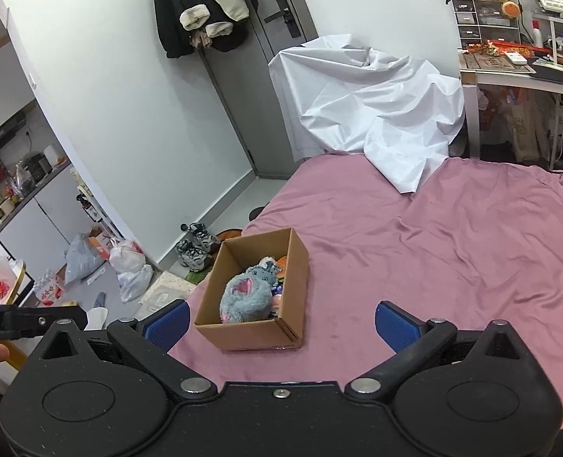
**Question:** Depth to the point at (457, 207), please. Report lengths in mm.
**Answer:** 495mm

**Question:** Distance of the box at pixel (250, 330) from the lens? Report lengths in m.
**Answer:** 0.392m

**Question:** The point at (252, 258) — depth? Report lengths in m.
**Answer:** 0.570m

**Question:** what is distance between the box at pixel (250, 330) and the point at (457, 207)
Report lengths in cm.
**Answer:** 44.5cm

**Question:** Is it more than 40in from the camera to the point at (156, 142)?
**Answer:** yep

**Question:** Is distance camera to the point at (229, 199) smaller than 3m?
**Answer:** yep

